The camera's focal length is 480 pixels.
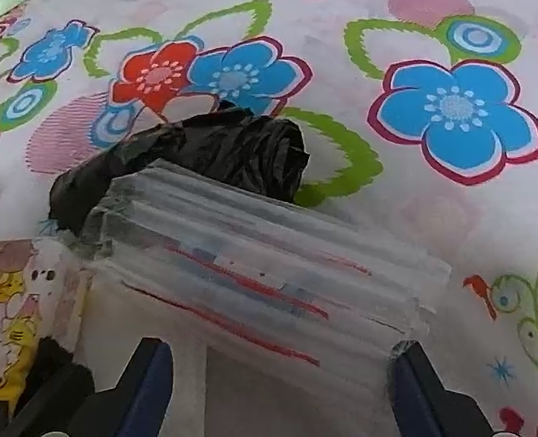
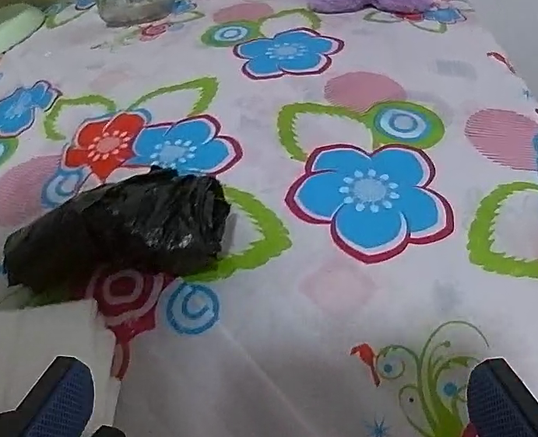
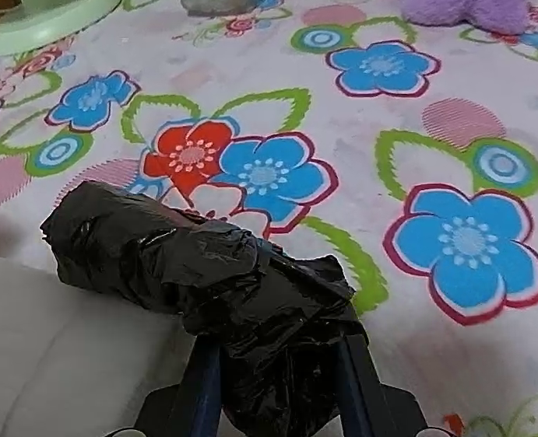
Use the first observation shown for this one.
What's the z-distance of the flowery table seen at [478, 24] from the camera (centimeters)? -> About 24.5 centimeters.
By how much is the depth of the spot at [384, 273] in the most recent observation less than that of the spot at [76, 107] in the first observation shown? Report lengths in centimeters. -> 5.6 centimeters.
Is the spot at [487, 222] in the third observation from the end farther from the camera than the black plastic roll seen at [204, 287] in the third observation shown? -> Yes.
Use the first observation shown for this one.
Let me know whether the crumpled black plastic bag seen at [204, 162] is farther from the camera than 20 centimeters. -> No.
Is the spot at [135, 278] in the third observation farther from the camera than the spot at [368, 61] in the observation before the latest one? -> No.
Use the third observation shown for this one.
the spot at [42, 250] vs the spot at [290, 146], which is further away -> The spot at [290, 146].
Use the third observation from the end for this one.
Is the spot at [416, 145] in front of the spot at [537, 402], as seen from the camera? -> No.
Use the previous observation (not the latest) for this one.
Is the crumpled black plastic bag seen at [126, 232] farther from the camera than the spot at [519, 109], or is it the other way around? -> The spot at [519, 109].
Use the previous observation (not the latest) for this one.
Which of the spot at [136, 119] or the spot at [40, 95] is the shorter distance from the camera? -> The spot at [136, 119].
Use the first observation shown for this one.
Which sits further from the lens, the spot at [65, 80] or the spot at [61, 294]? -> The spot at [65, 80].
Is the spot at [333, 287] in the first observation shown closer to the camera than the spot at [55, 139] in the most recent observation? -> Yes.
